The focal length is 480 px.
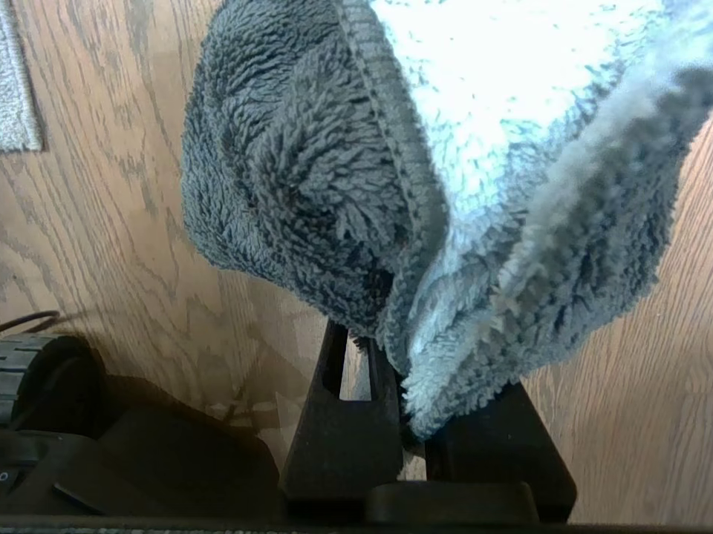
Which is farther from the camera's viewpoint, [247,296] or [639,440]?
[639,440]

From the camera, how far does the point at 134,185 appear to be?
0.460 metres

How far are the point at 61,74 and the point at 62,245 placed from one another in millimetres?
167

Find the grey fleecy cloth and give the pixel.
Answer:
(359, 186)

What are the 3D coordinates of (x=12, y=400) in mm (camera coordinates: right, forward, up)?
(-305, 415, -118)

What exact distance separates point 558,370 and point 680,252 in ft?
0.590

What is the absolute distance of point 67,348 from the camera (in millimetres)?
484

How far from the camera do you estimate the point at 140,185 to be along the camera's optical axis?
460mm

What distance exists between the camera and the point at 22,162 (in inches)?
17.78

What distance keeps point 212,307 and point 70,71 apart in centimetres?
25.6

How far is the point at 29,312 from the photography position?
1.695 feet

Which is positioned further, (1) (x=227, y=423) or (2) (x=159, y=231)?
(1) (x=227, y=423)

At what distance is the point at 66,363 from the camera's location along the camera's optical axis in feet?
1.565

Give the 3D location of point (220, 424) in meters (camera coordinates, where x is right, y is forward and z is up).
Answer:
(-0.166, 0.573, -0.190)

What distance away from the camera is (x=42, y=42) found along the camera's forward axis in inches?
16.15

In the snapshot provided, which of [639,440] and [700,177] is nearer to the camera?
[700,177]

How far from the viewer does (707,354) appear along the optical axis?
1.750ft

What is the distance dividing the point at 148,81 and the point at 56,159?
0.123 m
